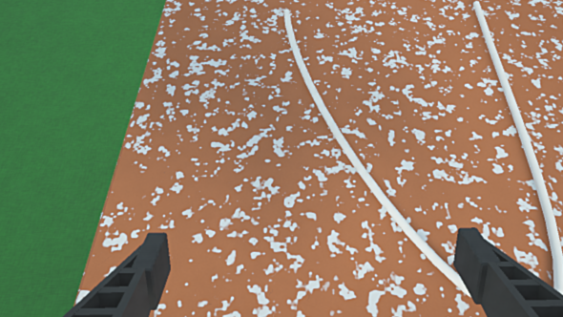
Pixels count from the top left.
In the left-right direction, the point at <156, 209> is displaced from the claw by 7 cm left.
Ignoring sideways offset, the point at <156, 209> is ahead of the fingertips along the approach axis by 6 cm.
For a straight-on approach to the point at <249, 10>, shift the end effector 3 cm left and 6 cm up.
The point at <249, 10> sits 31 cm from the camera.
